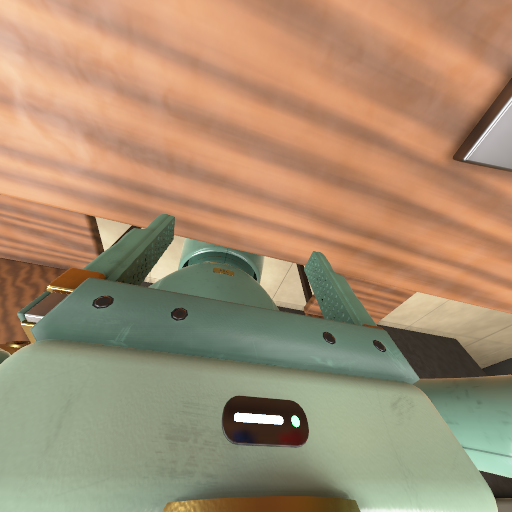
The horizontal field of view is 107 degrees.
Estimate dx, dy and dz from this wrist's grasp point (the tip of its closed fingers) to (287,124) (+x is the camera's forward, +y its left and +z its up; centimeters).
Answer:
(5.0, -4.2, 13.3)

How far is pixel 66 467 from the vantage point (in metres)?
0.028

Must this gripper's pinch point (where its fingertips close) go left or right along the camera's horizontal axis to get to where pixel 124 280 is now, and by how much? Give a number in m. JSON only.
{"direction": "left", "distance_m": 0.049}

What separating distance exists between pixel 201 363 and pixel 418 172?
0.315 meters

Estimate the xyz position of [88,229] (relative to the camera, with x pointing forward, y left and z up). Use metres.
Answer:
(0.666, 0.595, 0.094)

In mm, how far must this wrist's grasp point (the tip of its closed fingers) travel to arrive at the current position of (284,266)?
1261

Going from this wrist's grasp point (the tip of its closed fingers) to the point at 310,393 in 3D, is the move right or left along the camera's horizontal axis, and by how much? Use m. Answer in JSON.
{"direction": "right", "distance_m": 0.022}

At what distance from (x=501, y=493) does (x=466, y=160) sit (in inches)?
84.26

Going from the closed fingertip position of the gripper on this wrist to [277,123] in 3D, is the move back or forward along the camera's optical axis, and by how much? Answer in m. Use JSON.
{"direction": "forward", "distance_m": 0.050}

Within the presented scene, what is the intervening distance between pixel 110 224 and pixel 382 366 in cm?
146.8

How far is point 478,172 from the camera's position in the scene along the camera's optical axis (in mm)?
234

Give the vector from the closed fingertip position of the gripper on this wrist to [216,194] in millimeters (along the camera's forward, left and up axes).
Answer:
(99, 44, 73)

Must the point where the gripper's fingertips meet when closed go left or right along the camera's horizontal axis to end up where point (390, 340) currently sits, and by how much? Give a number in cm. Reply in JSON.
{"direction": "right", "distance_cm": 6.1}

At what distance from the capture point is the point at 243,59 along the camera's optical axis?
0.171m

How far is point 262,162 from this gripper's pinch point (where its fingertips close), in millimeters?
129

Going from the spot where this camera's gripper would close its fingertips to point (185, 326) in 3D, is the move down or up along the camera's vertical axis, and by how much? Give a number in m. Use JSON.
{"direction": "down", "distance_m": 0.029}

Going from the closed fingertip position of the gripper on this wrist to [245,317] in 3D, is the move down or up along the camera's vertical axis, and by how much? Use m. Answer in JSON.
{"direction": "down", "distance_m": 0.029}

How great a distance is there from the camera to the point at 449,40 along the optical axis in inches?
6.48

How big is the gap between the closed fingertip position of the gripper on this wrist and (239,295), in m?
0.321

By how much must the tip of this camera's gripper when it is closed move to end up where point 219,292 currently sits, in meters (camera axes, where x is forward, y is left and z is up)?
(0.282, 0.076, -0.093)
